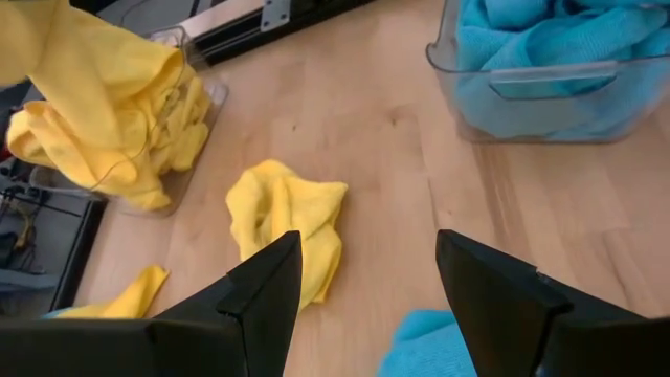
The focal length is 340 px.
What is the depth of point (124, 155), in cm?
39.1
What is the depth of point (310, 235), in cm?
32.1
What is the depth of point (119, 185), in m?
0.40
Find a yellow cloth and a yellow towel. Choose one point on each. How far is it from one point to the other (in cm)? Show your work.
Yellow cloth: at (115, 130), depth: about 39.0 cm
Yellow towel: at (129, 307), depth: about 38.0 cm
Difference across the image: about 20.3 cm
Depth difference = 39.0 - 38.0 = 1.0 cm
Total distance = sqrt(difference across the image^2 + depth difference^2) = sqrt(20.3^2 + 1.0^2) = 20.3 cm
